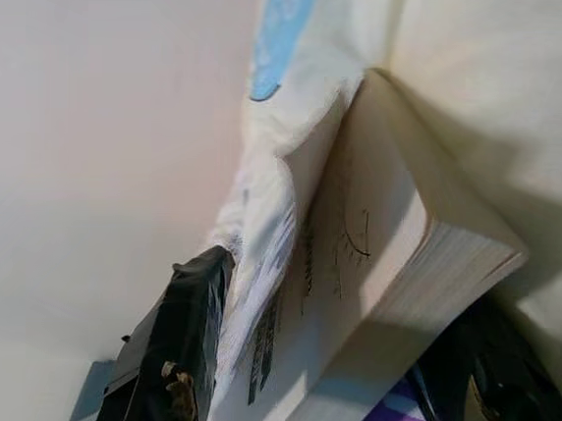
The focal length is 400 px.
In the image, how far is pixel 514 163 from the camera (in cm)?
7.5

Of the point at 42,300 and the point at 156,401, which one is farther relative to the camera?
the point at 42,300

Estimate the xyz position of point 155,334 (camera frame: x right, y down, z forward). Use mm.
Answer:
(-23, 22, 71)

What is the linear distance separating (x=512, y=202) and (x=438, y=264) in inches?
1.03

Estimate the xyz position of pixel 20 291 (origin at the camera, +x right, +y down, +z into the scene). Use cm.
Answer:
(-57.2, 17.9, 86.1)

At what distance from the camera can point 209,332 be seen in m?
0.077

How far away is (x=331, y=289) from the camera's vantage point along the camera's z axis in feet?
0.282

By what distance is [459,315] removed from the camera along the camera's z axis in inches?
2.80

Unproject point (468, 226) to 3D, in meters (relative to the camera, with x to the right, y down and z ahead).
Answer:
(0.029, 0.002, 0.061)

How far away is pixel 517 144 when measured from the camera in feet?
0.245

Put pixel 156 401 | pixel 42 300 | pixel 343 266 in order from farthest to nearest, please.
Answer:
pixel 42 300 → pixel 343 266 → pixel 156 401

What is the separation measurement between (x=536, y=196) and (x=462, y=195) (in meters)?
0.017

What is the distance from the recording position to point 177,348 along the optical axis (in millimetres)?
68

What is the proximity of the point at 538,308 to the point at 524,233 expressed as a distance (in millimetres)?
14

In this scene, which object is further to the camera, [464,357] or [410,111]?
[410,111]

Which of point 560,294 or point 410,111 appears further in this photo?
point 410,111

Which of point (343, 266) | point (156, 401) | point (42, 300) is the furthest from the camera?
point (42, 300)

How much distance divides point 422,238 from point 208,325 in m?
0.043

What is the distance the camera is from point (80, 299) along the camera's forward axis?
0.871 metres

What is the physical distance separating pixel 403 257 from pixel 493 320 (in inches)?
0.98

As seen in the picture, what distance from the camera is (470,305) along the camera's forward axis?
7.4 cm

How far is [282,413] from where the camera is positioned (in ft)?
0.281

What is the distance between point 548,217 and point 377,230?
3.0 centimetres
